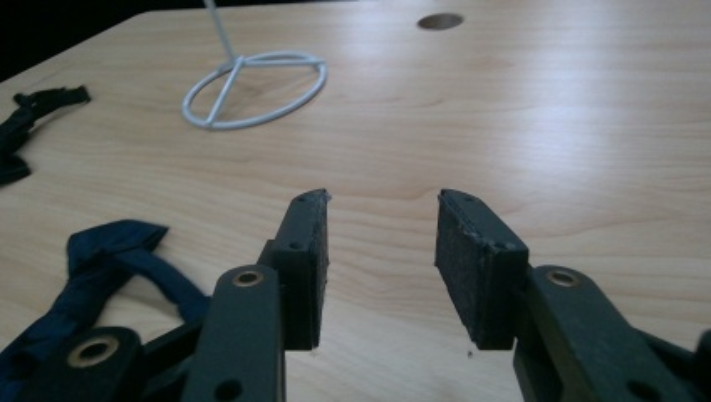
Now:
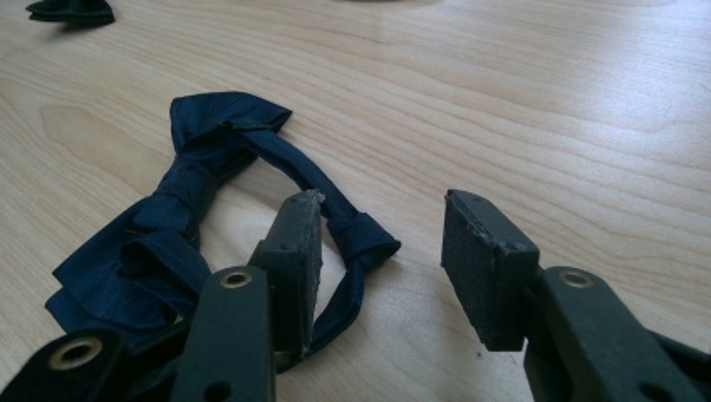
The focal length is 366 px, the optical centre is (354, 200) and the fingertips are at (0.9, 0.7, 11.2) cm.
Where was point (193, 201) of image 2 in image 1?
[80, 313]
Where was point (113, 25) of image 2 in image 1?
[29, 178]
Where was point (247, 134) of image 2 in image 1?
[119, 256]
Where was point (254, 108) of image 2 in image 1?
[134, 231]
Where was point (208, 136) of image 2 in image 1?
[92, 260]
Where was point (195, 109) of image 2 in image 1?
[88, 239]
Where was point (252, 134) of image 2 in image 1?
[124, 255]
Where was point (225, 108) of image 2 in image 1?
[112, 234]
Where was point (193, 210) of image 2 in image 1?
[80, 319]
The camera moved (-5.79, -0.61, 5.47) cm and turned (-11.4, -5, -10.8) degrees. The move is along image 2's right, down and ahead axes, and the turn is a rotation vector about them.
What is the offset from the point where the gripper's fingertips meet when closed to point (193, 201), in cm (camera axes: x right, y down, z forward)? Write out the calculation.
Same point in image 1: (80, 313)
Lens distortion: small
Corrected for the turn = (80, 313) rotated by (11.4, 5, 10.8) degrees = (125, 188)
Parallax in x = 125 - 193 = -68 px
Pixels from centre = 125 - 354 = -229 px
Depth = (focal length · move right - pixels from centre · move ahead) / parallax = (366 · (-5.79) - (-229) · 5.47) / (-68) = (-2119.14 - (-1252.63)) / (-68) = -866.51 / (-68) = 12.7 cm
Right of the camera = (x - centre x) · depth / focal length = (193 - 354) · 12.7 / 366 = -5.6 cm
Down from the camera = (y - centre y) · depth / focal length = (201 - 200) · 12.7 / 366 = 0.0 cm
Offset = (right, down, depth) - fingertips = (-5.6, 0.0, 12.7) - (0.9, 0.7, 11.2) = (-6.5, -0.7, 1.5) cm
Between the fingers? no
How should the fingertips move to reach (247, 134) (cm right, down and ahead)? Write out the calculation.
Same point in image 1: (119, 256)
Lens distortion: small
Corrected for the turn = (119, 256) rotated by (11.4, 5, 10.8) degrees = (162, 142)
Parallax in x = 162 - 247 = -85 px
Pixels from centre = 162 - 354 = -192 px
Depth = (focal length · move right - pixels from centre · move ahead) / parallax = (366 · (-5.79) - (-192) · 5.47) / (-85) = (-2119.14 - (-1050.24)) / (-85) = -1068.9 / (-85) = 12.6 cm
Right of the camera = (x - centre x) · depth / focal length = (247 - 354) · 12.6 / 366 = -3.7 cm
Down from the camera = (y - centre y) · depth / focal length = (134 - 200) · 12.6 / 366 = -2.3 cm
Offset = (right, down, depth) - fingertips = (-3.7, -2.3, 12.6) - (0.9, 0.7, 11.2) = (-4.6, -3.0, 1.4) cm
Between the fingers? no
